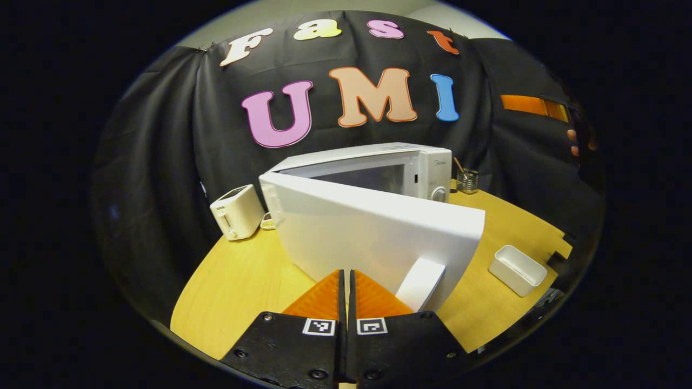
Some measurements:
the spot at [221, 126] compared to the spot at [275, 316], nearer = spot at [275, 316]
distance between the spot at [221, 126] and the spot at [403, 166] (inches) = 28.7
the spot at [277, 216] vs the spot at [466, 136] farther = spot at [466, 136]
